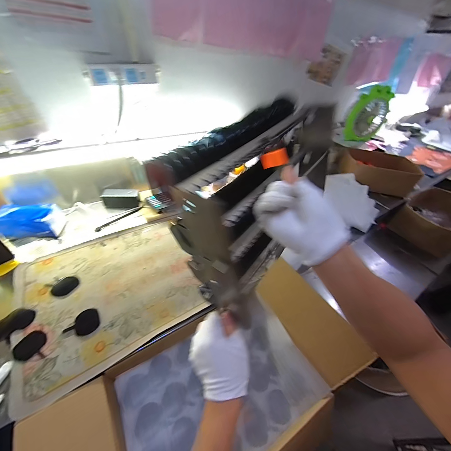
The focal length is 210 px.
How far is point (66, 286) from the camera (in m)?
0.531
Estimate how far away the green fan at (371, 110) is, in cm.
115.8
